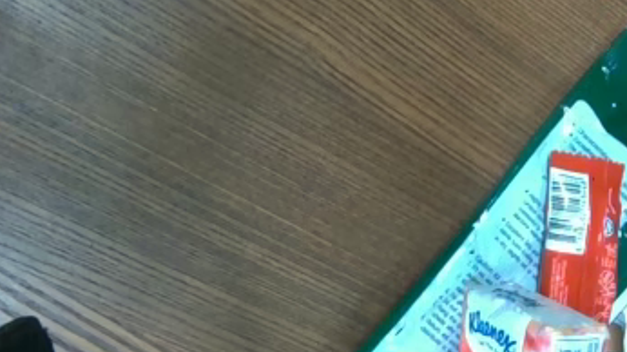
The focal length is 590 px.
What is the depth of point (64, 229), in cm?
21.6
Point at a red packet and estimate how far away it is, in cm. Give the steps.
Pixel: (584, 205)
Edge pixels: (545, 234), (617, 240)
Apparent size = sqrt((617 - 545)**2 + (240 - 234)**2) = 72 px
True size ~ 2.9 cm
Depth = focal length * true size / apparent size = 590 * 2.9 / 72 = 23.8 cm
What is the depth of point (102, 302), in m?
0.220
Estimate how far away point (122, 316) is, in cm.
22.1
